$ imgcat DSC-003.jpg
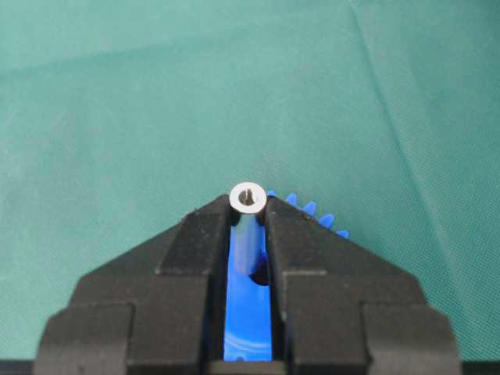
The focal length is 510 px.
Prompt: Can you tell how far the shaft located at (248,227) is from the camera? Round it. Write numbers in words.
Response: Fifteen centimetres.

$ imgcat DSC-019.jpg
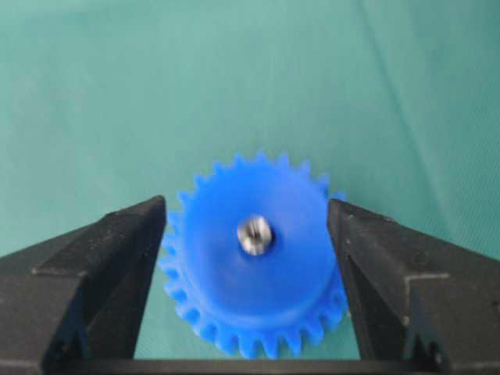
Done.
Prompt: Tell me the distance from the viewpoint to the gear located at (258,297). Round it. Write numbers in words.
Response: Eighteen centimetres.

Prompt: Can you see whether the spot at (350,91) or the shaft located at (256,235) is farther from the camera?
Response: The spot at (350,91).

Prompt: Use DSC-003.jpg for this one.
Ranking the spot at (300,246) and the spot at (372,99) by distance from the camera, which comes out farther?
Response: The spot at (372,99).

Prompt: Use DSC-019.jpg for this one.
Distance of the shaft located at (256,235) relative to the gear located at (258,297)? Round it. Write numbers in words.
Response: Two centimetres.

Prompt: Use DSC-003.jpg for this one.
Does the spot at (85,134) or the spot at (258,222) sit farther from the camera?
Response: The spot at (85,134).

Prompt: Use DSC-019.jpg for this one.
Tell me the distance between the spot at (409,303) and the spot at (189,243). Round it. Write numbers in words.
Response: Ten centimetres.

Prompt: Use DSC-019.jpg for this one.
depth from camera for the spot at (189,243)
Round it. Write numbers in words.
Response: Nineteen centimetres.

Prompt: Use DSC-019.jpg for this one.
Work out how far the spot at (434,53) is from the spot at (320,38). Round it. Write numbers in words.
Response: Six centimetres.

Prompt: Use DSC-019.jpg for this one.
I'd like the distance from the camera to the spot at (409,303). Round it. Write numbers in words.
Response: Ten centimetres.

